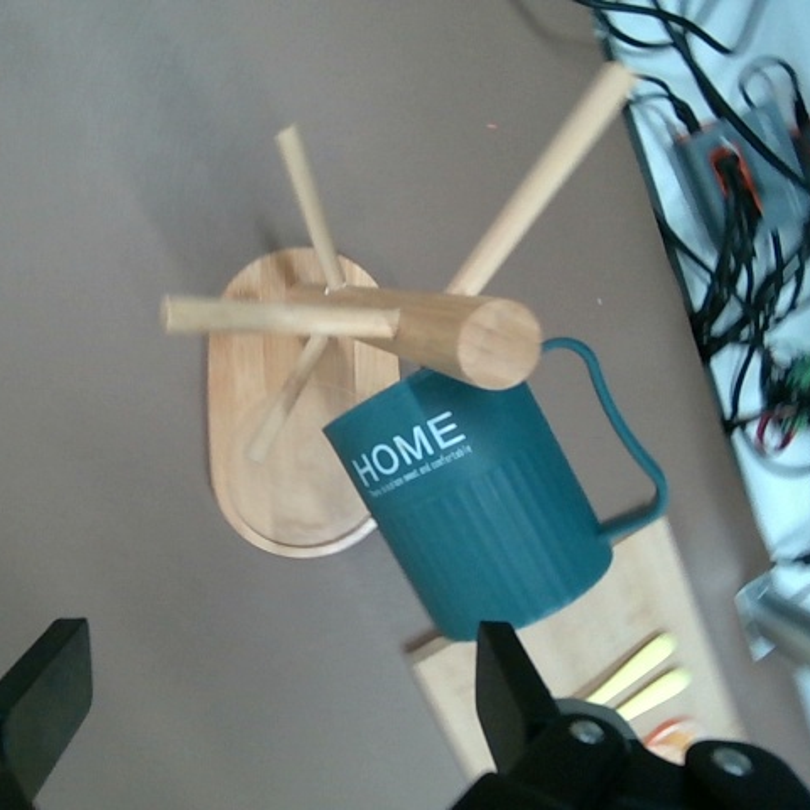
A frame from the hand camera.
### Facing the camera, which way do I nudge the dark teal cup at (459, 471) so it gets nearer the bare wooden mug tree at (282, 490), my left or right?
Right

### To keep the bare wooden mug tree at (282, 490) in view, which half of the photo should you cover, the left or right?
Right

